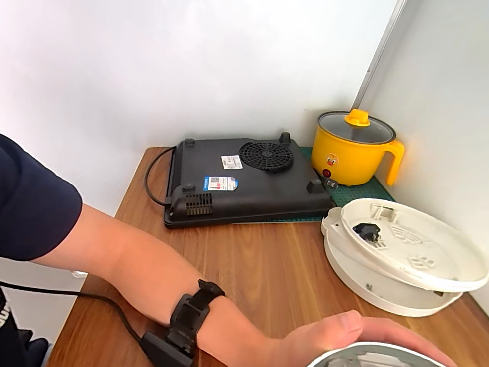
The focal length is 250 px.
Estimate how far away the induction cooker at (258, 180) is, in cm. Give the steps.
Opposite edges: (163, 218), (334, 205)
Actual size ~ 38.8 cm
Apparent size = sqrt((334 - 163)**2 + (218 - 205)**2) = 171 px
Depth = focal length * actual size / apparent size = 250 * 38.8 / 171 = 56.7 cm
